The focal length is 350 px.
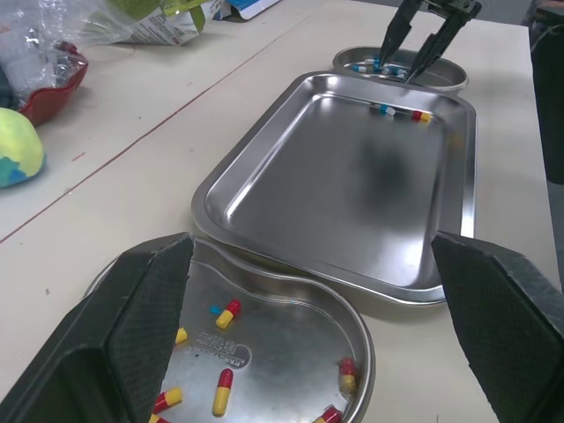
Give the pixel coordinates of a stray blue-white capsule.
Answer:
(382, 108)

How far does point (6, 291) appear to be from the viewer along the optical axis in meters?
0.234

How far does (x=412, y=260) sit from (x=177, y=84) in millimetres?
372

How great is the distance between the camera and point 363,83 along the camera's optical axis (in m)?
0.431

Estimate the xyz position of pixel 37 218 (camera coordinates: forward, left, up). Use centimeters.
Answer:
(28.3, 20.4, -0.2)

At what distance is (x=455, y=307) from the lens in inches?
3.47

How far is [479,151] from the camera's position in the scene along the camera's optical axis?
0.360 meters

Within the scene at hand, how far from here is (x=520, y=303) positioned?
0.213 feet

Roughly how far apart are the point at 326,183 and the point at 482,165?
0.160 meters

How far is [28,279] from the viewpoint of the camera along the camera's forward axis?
241 millimetres

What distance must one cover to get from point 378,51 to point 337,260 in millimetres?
390

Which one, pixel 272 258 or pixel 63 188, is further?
pixel 63 188

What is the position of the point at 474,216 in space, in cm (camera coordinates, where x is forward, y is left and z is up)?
(26.4, -14.5, -0.1)

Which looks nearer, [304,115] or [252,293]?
[252,293]

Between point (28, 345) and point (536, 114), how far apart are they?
1.784ft

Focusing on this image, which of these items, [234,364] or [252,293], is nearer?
[234,364]

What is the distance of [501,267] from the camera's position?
7.1 centimetres

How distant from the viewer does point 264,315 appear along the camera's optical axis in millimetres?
227
